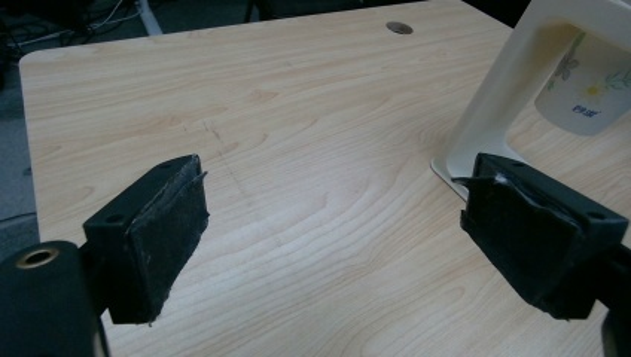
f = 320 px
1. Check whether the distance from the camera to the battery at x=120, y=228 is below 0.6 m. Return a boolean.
No battery in view, so I can't say.
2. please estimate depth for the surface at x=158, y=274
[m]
0.071 m from the camera.
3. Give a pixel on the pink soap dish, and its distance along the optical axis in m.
I can't see the pink soap dish here.
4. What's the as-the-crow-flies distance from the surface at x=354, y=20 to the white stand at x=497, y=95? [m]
Roughly 0.369 m.
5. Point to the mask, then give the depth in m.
This photo doesn't show any mask.
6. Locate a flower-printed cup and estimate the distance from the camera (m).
x=587, y=82, 0.226 m
